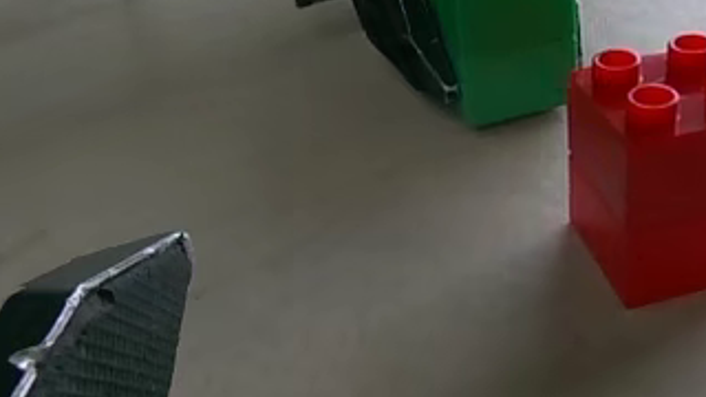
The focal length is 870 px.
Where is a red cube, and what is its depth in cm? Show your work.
Location: (678, 173)
Opposite edges: (677, 36), (683, 294)
Apparent size = √((683 − 677)² + (294 − 36)²) = 258 px
Real size ≈ 5.1 cm
Distance = focal length × real size ÷ apparent size = 870 × 5.1 ÷ 258 = 17.2 cm
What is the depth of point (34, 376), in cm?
6.7
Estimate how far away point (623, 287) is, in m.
0.171
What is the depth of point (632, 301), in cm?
17.1
